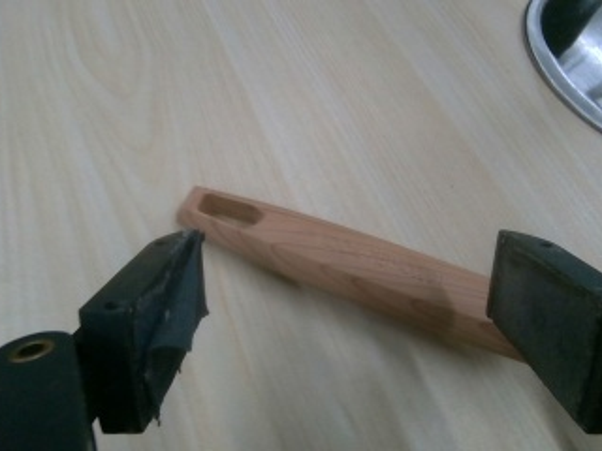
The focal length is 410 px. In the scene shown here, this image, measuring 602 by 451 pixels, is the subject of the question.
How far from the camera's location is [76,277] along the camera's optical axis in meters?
0.14

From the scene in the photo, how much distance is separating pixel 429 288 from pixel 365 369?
0.03 meters

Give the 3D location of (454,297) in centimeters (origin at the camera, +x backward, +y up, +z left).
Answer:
(-12.4, -2.2, -4.7)

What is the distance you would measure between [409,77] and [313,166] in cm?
7.0

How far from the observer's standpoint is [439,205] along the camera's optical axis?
0.16 meters

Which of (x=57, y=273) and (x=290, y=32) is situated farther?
(x=290, y=32)

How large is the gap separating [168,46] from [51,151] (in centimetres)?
7.0

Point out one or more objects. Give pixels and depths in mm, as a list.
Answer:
- handle [335, 264]: 129 mm

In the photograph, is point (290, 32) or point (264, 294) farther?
point (290, 32)

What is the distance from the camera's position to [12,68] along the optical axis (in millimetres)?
174

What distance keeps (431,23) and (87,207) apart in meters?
0.18

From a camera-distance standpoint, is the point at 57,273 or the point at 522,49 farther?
the point at 522,49

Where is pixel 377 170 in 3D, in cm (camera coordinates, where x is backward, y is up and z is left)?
(-16.5, 2.2, -3.1)

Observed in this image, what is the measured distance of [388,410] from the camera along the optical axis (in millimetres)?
126

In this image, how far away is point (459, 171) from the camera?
16.8 centimetres

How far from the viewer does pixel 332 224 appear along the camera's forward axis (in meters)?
0.14

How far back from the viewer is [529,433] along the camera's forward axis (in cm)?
12.6

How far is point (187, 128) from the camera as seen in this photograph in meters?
0.17
